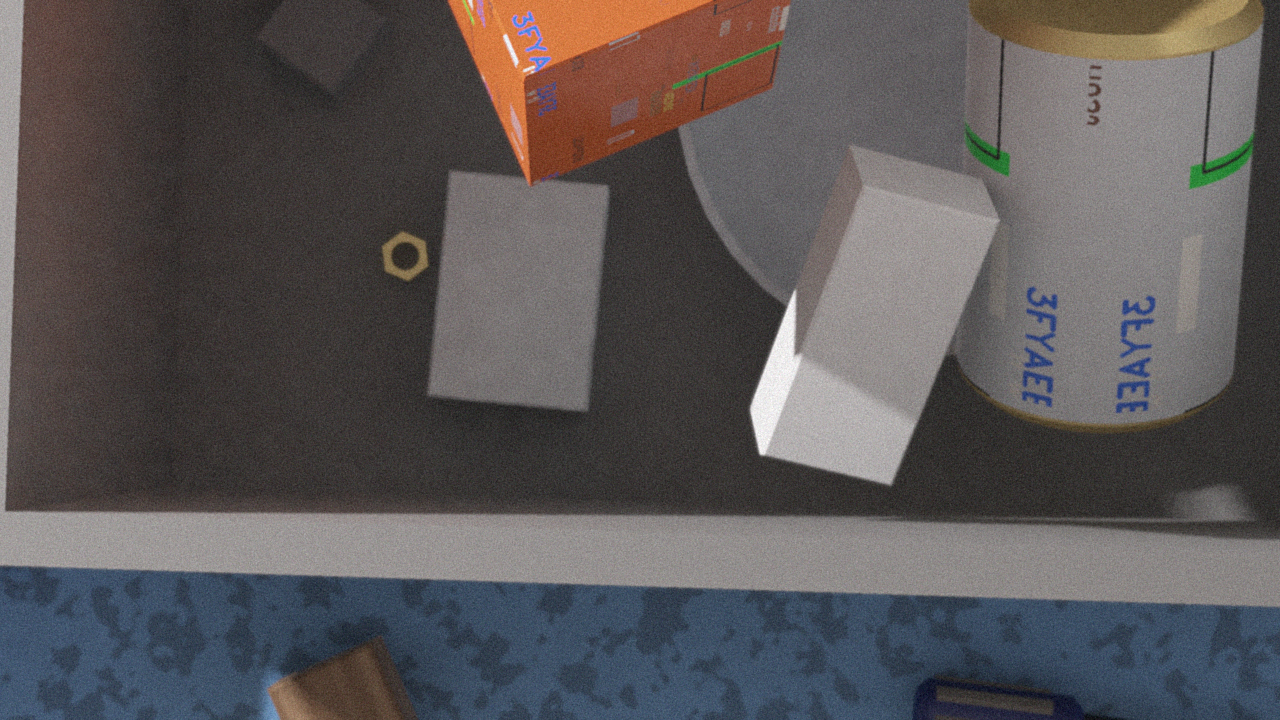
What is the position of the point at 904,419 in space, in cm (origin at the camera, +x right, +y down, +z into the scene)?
(6.8, 1.5, 70.5)

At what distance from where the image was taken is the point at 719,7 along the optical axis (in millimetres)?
588

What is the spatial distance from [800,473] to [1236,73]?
0.21 metres

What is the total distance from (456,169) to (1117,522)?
0.733 ft

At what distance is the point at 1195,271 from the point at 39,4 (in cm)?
29.3

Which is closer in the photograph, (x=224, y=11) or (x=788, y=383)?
(x=788, y=383)

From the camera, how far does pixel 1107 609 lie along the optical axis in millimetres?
827

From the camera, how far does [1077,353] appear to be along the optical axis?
701mm

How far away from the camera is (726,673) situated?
0.83 meters

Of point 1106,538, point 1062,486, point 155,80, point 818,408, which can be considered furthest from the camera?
point 1062,486

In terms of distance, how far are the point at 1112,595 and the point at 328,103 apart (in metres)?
0.32

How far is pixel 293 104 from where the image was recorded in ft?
2.71

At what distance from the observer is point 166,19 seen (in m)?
0.79

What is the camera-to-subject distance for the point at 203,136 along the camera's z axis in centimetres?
82.7

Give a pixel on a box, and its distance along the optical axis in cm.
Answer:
[518, 291], 79.0 cm

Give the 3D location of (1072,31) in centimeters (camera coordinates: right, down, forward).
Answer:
(10.6, -8.0, 66.8)

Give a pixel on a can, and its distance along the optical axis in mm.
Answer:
(1109,205), 681 mm

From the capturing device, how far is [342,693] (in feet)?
2.60

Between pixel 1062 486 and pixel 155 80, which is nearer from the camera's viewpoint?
pixel 155 80
